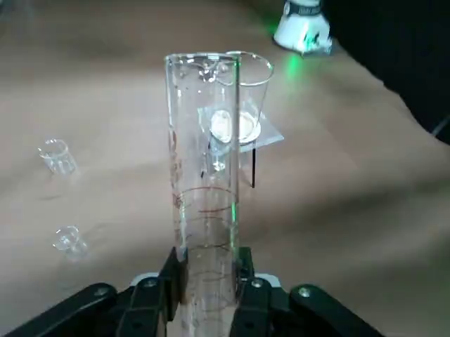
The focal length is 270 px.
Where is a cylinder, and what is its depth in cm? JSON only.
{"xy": [202, 81], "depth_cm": 10.6}
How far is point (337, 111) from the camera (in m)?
0.780
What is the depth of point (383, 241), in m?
0.528
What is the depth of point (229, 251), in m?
0.127
